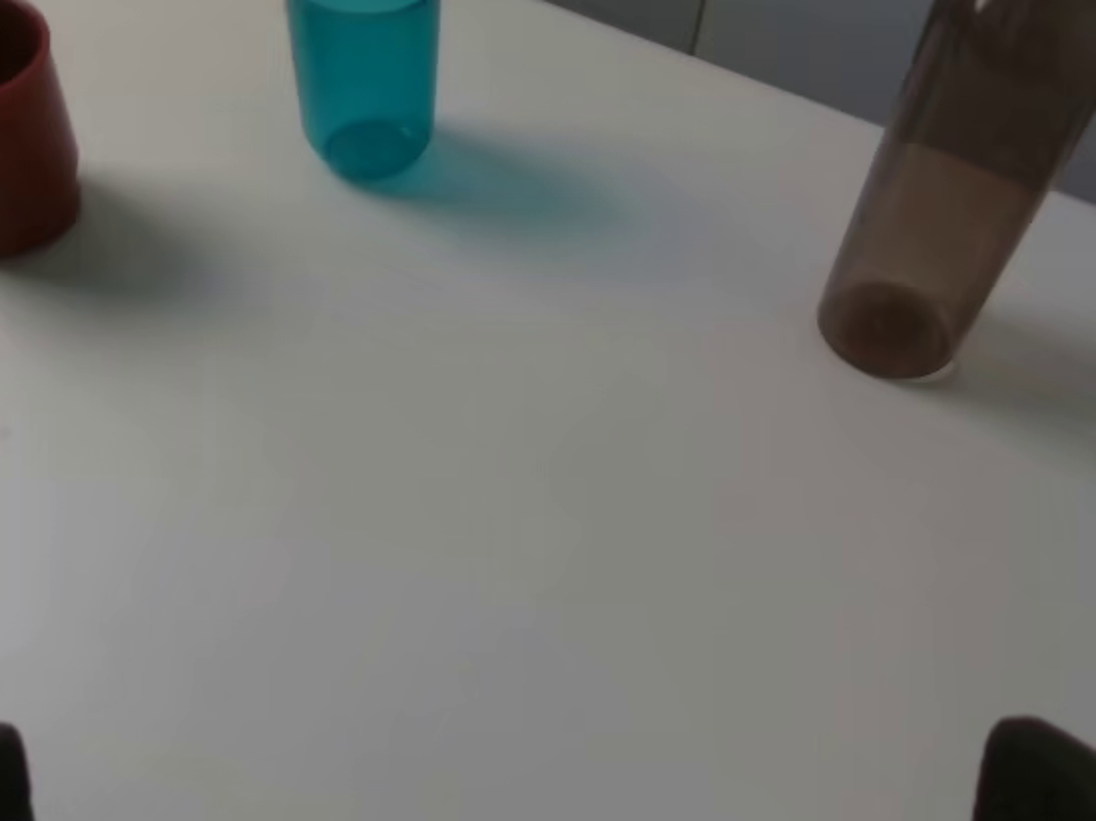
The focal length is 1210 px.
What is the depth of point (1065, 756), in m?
0.104
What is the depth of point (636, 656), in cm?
44.1
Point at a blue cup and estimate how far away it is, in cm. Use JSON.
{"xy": [361, 64], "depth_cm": 52.1}
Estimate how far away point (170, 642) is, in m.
0.434
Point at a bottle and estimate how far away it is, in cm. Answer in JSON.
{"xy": [937, 190], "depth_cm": 43.5}
